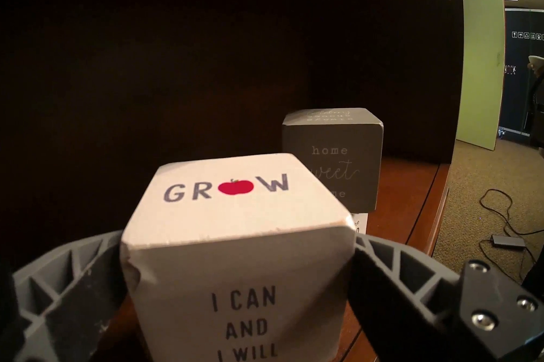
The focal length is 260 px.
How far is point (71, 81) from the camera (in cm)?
25.5
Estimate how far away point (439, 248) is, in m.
1.295
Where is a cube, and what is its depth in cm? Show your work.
Location: (237, 248)
Edges: (125, 279), (351, 256)
Span in pixels = √((351 - 125)² + (279 - 256)²) = 227 px
Real span ≈ 7.4 cm
Distance from the camera = focal length · real span / span in pixels = 260 · 7.4 / 227 = 8.5 cm
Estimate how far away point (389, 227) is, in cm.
30.1
